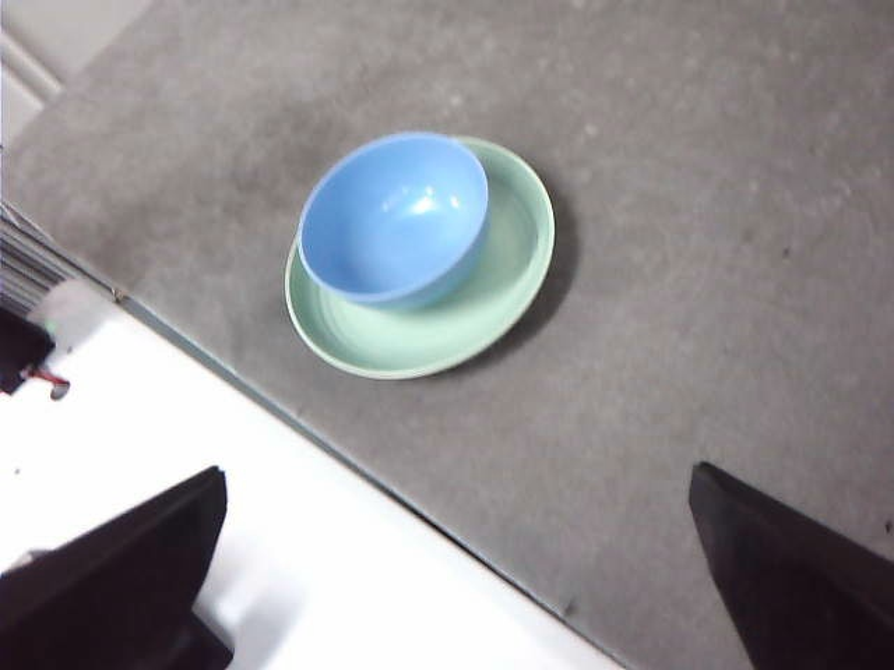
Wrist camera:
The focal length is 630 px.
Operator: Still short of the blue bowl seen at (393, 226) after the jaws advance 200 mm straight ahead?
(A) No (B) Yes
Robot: B
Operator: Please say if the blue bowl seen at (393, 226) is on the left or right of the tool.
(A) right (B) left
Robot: B
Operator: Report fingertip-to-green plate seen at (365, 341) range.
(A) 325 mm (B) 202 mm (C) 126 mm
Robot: A
